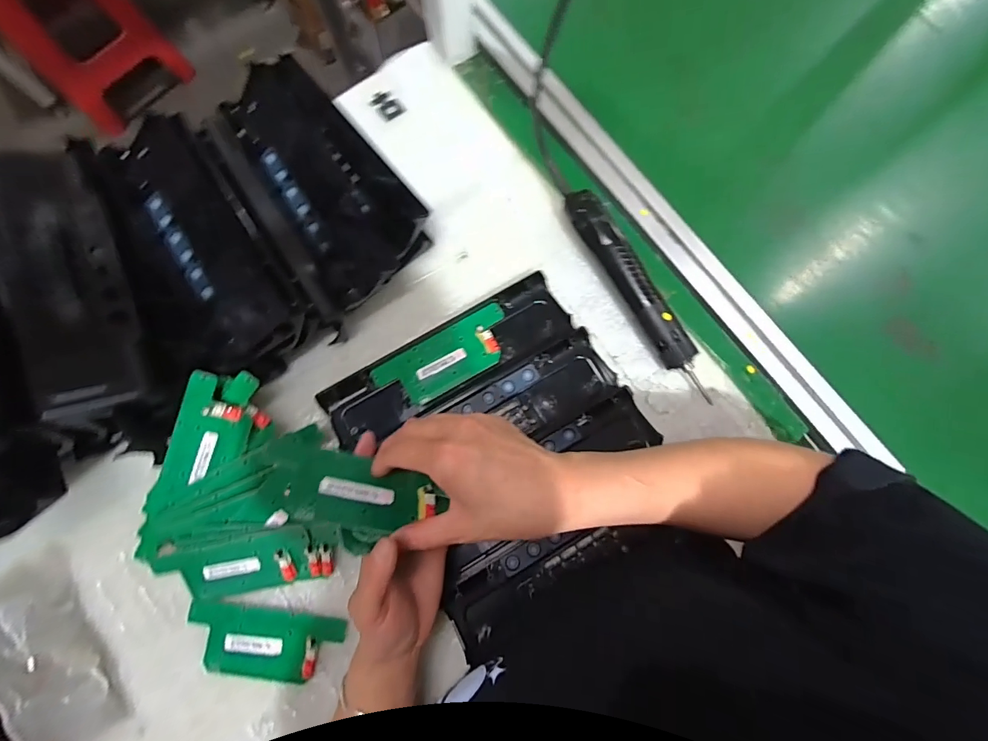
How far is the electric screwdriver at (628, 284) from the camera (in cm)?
43.1
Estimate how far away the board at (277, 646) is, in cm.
37.5
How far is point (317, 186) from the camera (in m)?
0.407
